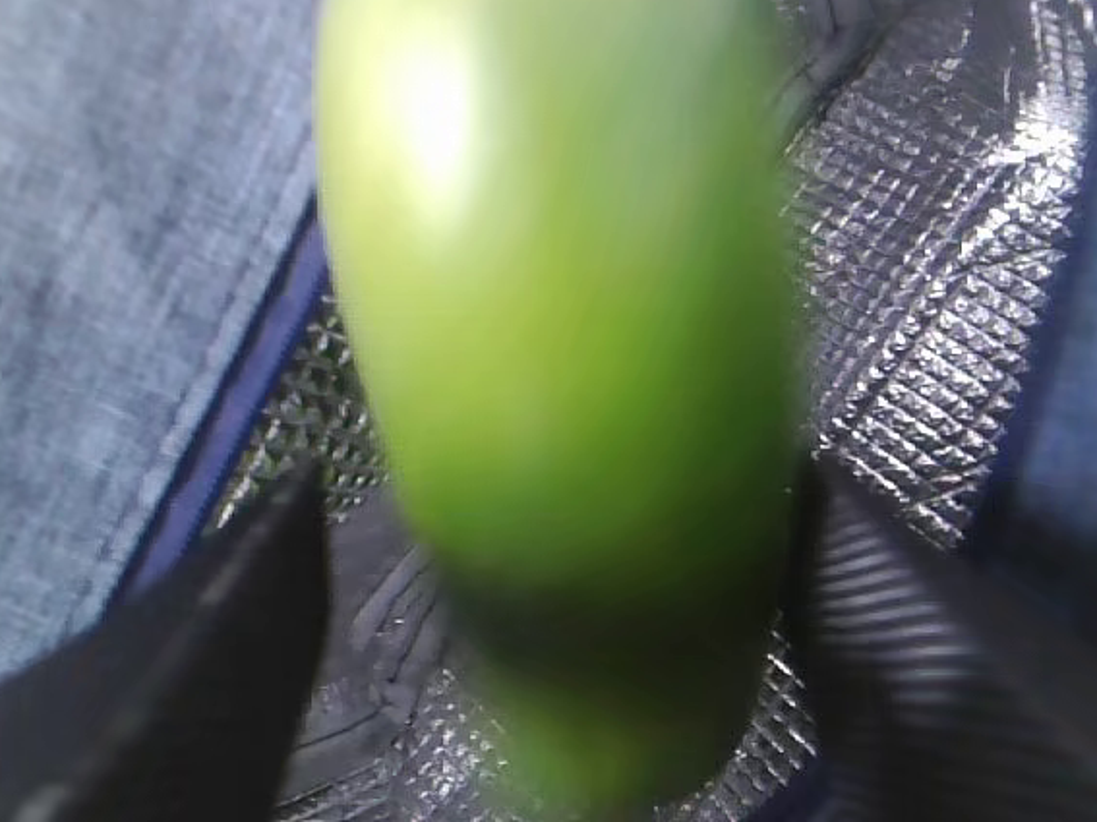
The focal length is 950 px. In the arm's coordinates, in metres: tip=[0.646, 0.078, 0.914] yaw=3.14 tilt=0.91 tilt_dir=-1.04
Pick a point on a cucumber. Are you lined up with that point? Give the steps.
Cucumber: at (562, 320)
Spot straight below the gripper: (554, 522)
Error right in the picture ≈ 0.023 m
Error up in the picture ≈ 0.013 m
Picture right, in the arm's axes = (cos(yaw), sin(yaw)) = (cos(3.14), sin(3.14)) = (-1.000, 0.002)
Picture up, in the arm's axes = (-sin(yaw), cos(yaw)) = (-0.002, -1.000)
Move = error right · picture right + error up · picture up = 0.023 · (-1.000, 0.002) + 0.013 · (-0.002, -1.000) = (-0.023, -0.013) m
Target = tip + move = (0.646, 0.078) + (-0.023, -0.013) = (0.623, 0.065) m
Length of the move = √((-0.023)² + (-0.013)²) = 0.026 m
Lined up (within 0.02 m)? 0.026 ≥ 0.02, so no
